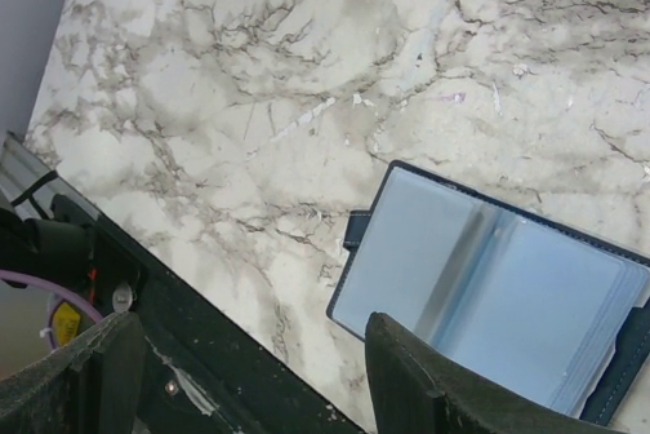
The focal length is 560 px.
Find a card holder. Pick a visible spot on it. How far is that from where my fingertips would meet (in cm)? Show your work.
Where the fingertips would meet: at (251, 324), depth ≈ 14.9 cm
Card holder: at (440, 233), depth ≈ 29.1 cm
Ahead = object depth - fingertip depth = 29.1 - 14.9 = 14.2 cm
Right of the fingertips ≈ 9.3 cm
Down from the fingertips ≈ -2.9 cm
Distance = √(ahead² + right² + down²) = √(14.2² + 9.3² + (-2.9)²) = 17.2 cm
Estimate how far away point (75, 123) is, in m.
0.61
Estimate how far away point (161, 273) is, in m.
0.48
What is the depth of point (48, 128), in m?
0.66
